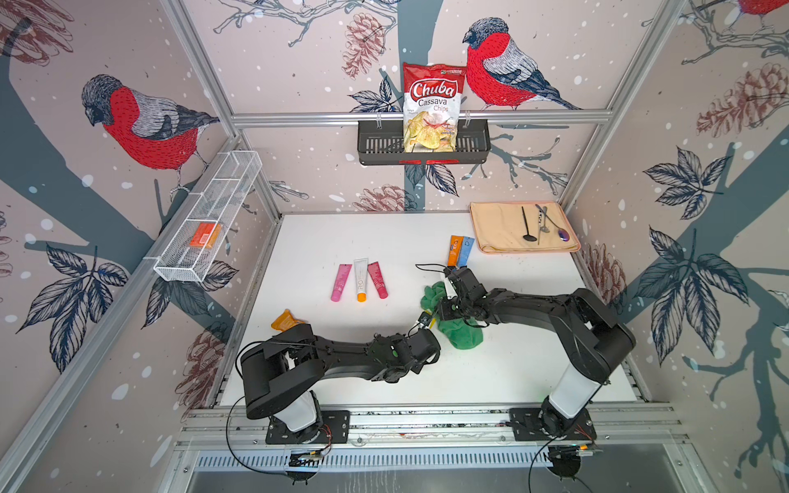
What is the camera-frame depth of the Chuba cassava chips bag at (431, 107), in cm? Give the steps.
Edge pixels: (402, 107), (460, 107)
Physical span ≈ 17.0 cm
Apparent span = 460 − 402 = 58 px
Focal length ≈ 300 px
Depth = focal length × physical span ÷ apparent span = 300 × 17.0 ÷ 58 = 87.9 cm
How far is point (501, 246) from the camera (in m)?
1.11
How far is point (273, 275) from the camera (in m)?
1.06
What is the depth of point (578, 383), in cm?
55.3
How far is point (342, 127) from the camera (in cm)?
101.4
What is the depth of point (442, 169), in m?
1.16
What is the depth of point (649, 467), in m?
0.71
